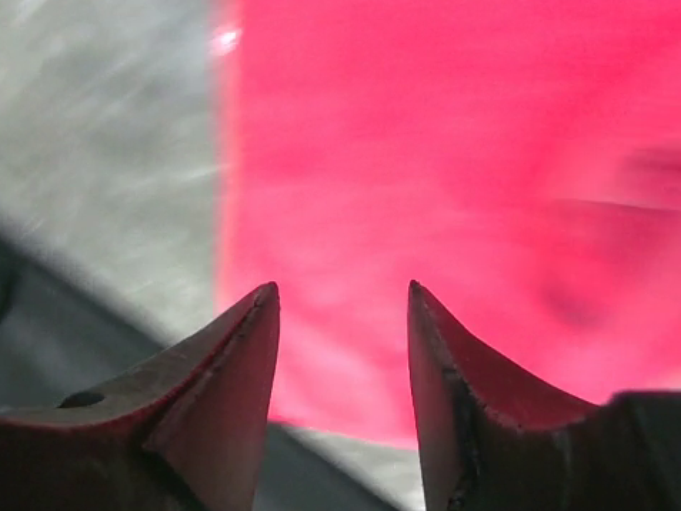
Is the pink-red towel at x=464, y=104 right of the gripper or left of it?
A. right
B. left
A.
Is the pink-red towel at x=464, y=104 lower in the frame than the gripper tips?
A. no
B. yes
A.
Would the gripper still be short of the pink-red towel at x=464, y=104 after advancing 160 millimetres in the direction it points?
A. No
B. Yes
A.
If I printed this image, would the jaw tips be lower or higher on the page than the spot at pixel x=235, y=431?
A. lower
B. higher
B.
